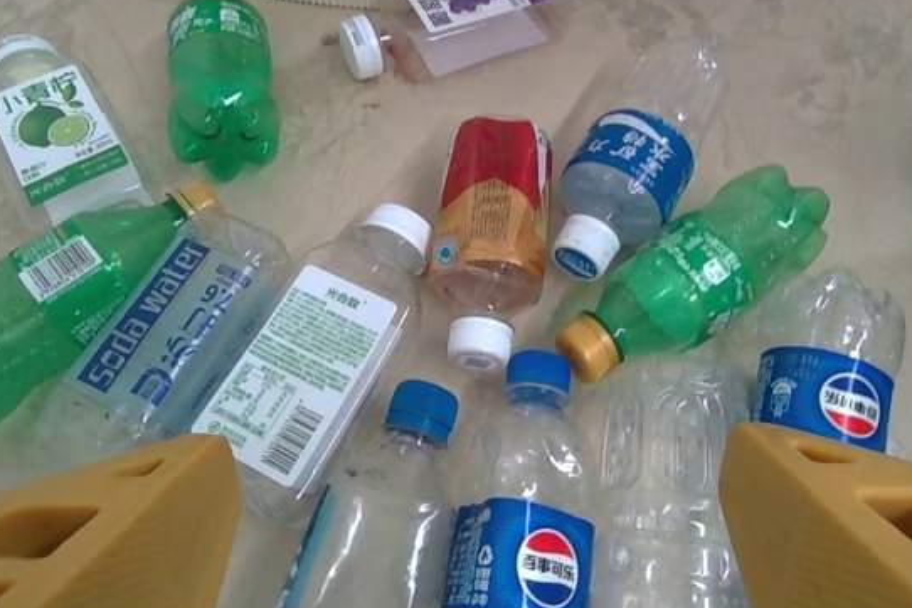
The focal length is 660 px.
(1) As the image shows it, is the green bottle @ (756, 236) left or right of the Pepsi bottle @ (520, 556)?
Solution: right
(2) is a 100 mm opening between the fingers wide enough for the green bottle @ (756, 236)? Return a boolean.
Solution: true
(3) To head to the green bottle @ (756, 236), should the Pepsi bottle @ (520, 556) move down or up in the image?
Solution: up
